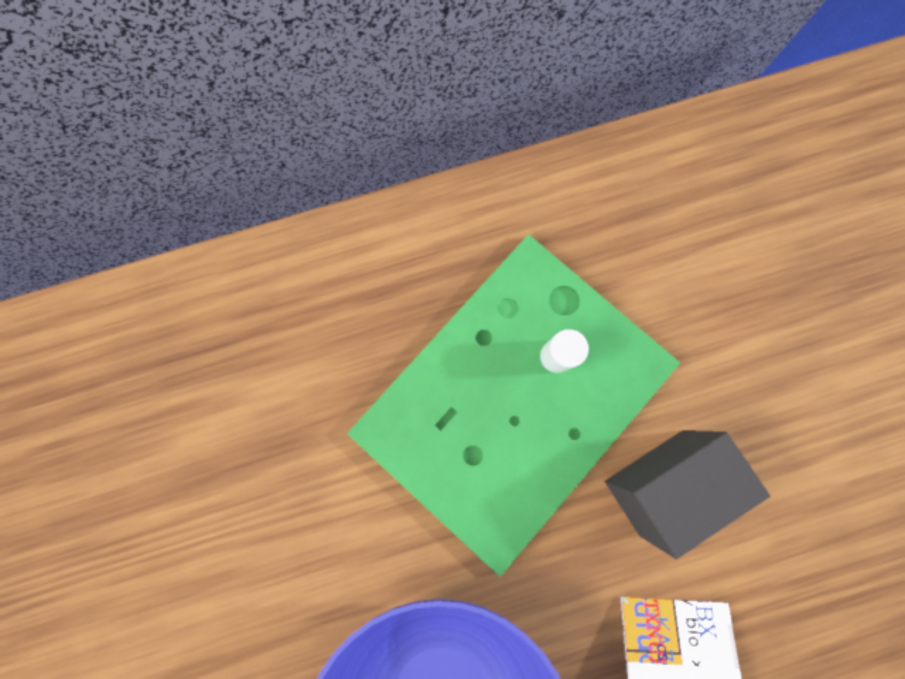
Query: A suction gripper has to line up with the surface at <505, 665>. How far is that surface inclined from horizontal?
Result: Roughly 40 degrees.
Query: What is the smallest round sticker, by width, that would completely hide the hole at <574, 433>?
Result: Roughly 9 mm.
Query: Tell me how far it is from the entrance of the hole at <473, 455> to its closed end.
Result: Roughly 7 mm.
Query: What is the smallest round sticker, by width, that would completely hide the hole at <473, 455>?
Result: Roughly 15 mm.
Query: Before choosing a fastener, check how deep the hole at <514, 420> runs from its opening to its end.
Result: Roughly 5 mm.
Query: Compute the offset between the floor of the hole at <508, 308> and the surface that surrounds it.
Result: Roughly 3 mm.
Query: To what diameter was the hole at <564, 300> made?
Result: Roughly 23 mm.
